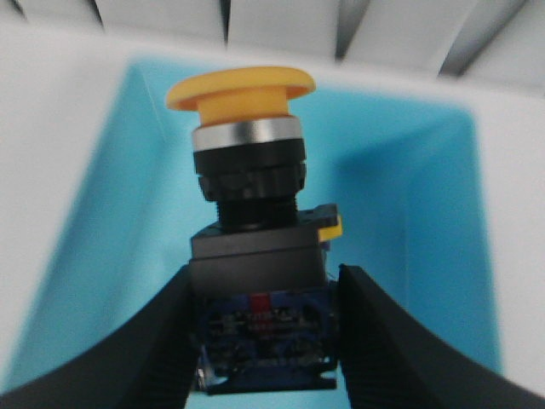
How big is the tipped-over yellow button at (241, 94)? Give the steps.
True size ≈ 4.0 cm
Opposite edges: (166, 103), (314, 86)
Size in the image = √((314 - 166)² + (103 - 86)²) = 149 px
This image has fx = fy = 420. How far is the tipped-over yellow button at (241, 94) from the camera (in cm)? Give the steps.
Depth = focal length · true size / size in the image = 420 · 4.0 / 149 = 11.3 cm
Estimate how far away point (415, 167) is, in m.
0.351
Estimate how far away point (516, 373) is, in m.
0.322
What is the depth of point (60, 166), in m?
0.358
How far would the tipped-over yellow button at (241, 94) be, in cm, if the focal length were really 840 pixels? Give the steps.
Depth = focal length · true size / size in the image = 840 · 4.0 / 149 = 22.6 cm
